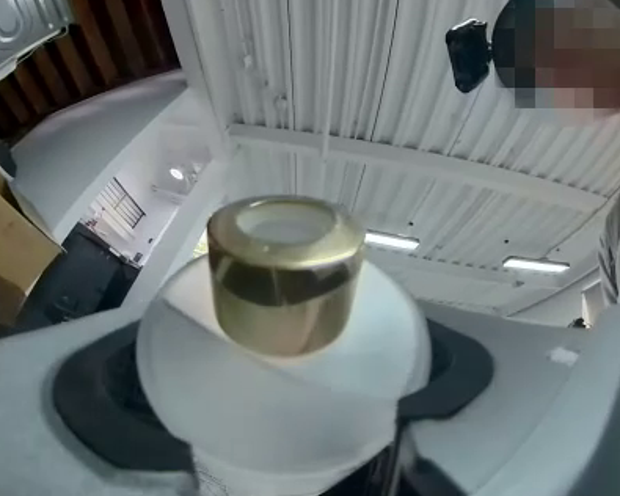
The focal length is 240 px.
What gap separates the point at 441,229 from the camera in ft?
9.831

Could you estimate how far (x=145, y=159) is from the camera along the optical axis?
21.549ft

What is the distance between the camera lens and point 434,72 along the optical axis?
132.6cm

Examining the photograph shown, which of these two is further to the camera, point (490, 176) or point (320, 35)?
point (490, 176)

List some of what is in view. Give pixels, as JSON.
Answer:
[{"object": "bottle", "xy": [286, 319]}]

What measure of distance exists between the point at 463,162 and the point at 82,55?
360.8 centimetres

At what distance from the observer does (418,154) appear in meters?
1.977

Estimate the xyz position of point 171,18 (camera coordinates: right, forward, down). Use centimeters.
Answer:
(-95.7, 96.7, -156.8)

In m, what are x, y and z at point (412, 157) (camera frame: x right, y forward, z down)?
(0.938, 1.958, -0.766)

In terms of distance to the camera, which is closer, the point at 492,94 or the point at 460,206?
the point at 492,94

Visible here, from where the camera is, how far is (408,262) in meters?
3.783

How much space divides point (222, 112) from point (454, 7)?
2.007 meters

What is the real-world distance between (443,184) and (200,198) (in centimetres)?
248.4

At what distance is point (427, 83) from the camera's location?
1.418 meters

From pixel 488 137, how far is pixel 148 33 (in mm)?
3036

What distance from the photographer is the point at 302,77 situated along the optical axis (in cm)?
156.3

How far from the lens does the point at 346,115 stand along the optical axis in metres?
1.819

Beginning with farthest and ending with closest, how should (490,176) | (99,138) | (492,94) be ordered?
(490,176) > (492,94) > (99,138)
